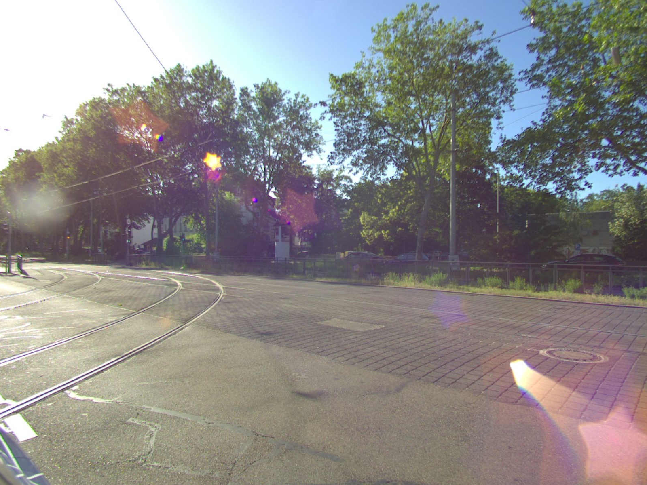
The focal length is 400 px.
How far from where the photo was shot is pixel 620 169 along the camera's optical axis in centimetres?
2401

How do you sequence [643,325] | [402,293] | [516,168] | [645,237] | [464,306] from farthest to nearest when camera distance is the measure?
[645,237] > [516,168] > [402,293] > [464,306] > [643,325]

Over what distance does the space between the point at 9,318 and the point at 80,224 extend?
8143 cm

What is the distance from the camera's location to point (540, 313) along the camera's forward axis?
8.55 metres

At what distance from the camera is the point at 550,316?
8141 millimetres

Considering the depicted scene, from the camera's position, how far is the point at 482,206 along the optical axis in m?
46.5

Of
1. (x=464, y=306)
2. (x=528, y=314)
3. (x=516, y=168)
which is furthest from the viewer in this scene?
(x=516, y=168)

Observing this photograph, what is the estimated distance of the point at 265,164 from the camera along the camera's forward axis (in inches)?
1448

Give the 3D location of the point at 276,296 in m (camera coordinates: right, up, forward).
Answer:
(-1.36, -1.50, 11.53)

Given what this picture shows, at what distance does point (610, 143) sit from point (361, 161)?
1698 centimetres

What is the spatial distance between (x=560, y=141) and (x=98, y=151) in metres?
39.4

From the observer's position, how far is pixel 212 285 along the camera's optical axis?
15401mm

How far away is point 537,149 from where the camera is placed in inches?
848

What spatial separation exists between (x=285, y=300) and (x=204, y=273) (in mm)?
13734

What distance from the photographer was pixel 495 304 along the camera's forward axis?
1007cm

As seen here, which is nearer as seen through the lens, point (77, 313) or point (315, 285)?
point (77, 313)

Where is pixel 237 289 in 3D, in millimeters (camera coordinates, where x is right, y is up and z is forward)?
(-2883, -1548, 13467)

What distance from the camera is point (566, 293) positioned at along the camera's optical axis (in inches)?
444

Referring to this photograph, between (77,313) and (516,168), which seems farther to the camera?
(516,168)

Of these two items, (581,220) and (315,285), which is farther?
(581,220)

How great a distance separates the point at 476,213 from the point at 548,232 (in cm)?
2410

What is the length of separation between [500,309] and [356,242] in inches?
1890

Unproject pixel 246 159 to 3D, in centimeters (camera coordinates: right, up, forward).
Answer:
(-797, 837, 4158)
